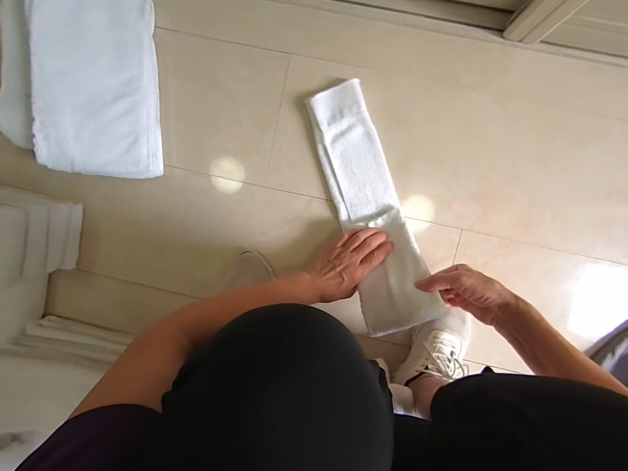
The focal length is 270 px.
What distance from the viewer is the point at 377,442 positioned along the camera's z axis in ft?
0.54

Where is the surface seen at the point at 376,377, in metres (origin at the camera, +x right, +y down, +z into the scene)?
(0.043, 0.098, 0.184)

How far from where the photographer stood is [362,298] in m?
0.47

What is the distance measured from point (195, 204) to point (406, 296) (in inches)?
17.71

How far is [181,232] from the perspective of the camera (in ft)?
1.87

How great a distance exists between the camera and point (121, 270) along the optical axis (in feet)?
1.92

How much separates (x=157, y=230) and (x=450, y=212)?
0.61 m

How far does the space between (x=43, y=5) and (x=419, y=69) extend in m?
0.64

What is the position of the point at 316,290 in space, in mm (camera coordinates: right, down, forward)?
(5, 97, 469)

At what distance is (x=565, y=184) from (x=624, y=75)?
0.20 meters

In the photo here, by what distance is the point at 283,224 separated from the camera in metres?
0.55

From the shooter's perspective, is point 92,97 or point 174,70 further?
point 174,70

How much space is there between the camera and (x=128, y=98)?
19.15 inches

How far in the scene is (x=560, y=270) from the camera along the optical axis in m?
0.54

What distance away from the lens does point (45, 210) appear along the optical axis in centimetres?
50.7

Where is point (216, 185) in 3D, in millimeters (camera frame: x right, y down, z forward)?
(-202, -103, 552)

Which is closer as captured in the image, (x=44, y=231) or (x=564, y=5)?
(x=564, y=5)

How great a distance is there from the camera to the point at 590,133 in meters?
0.49

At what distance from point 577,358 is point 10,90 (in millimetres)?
1007

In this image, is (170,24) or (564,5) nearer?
(564,5)
